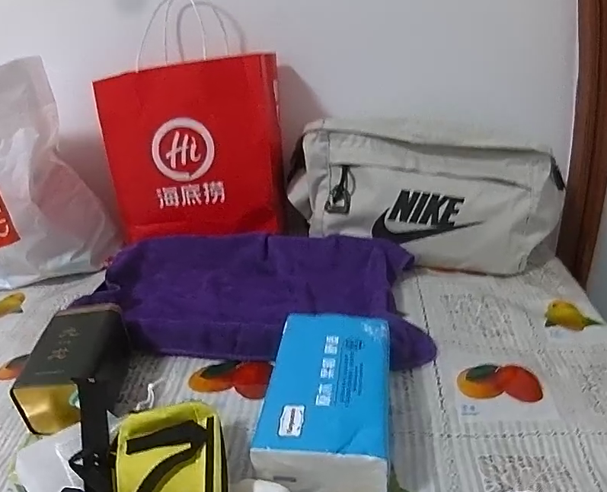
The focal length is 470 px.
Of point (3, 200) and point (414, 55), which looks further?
point (414, 55)

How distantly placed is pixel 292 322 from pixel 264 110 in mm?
313

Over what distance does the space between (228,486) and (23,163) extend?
0.498 m

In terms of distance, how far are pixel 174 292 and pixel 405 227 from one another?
0.296m

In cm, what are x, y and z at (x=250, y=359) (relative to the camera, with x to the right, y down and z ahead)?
(-5.0, 10.7, 43.5)

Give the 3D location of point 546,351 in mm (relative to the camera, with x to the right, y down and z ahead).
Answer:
(253, 98, 431)

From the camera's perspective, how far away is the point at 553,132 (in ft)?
2.282

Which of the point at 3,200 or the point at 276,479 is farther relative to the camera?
the point at 3,200

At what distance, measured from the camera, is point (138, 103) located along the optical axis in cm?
57.9

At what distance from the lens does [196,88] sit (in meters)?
0.573

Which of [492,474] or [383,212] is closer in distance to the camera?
[492,474]

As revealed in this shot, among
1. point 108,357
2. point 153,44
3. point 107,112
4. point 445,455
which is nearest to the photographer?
point 445,455

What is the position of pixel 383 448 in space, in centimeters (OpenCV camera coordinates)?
(5.1, 12.4, 26.8)

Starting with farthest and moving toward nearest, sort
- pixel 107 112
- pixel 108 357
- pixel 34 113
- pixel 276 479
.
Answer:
pixel 107 112
pixel 34 113
pixel 108 357
pixel 276 479

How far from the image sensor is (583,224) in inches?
27.87

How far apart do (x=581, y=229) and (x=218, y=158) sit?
0.598m

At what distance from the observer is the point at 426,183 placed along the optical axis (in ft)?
1.886

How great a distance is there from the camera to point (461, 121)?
2.300 ft

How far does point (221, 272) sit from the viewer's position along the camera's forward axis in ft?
1.950

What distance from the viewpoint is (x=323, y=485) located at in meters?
0.277

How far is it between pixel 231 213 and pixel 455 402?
0.394 meters

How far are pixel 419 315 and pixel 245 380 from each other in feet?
0.672

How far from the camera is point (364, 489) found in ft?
0.896
